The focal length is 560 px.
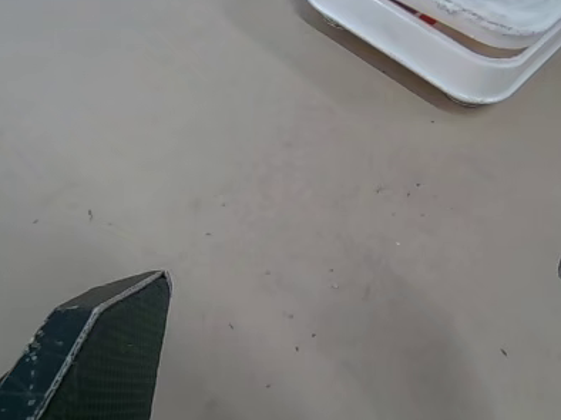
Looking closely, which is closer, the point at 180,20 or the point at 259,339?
the point at 259,339

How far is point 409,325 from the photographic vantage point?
0.134 m

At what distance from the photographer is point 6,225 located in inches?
5.40

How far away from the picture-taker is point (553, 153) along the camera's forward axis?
0.185 m

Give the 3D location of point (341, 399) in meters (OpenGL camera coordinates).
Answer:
(0.013, -0.041, -0.119)

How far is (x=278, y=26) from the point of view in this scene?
0.209 m

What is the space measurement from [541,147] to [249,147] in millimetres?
99

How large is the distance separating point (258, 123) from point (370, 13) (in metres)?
0.059

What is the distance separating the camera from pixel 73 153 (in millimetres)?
156

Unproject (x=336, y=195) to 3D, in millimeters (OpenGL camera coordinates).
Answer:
(16, 4, -159)

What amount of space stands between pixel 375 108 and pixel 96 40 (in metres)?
0.093

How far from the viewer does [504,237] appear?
0.157 meters

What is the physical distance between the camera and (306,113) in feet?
0.593

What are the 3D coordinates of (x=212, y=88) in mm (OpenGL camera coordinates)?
(-21, 38, -182)

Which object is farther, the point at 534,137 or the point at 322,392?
the point at 534,137

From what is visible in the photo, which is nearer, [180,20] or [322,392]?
[322,392]

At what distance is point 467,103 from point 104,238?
129mm

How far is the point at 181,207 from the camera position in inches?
5.86

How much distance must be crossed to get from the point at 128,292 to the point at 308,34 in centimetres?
14.8

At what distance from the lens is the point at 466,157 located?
178 millimetres

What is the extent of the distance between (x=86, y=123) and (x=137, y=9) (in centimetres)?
6.0
